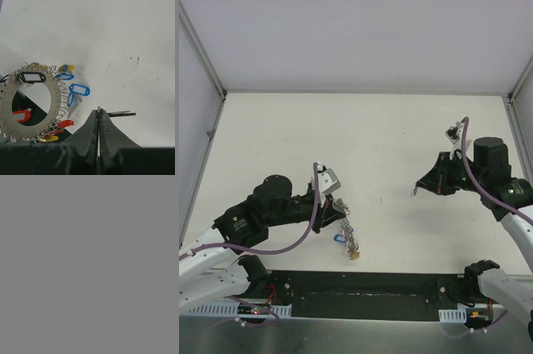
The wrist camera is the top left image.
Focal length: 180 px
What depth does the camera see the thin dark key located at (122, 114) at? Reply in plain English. Its depth is about 35.9 centimetres.
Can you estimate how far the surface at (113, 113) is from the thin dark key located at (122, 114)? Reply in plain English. It's about 2.4 centimetres.
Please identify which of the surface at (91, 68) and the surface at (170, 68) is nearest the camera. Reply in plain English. Looks like the surface at (170, 68).
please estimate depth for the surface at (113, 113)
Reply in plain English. It's 37.5 centimetres away.
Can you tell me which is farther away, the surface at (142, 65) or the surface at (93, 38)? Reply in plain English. The surface at (93, 38) sits farther back.
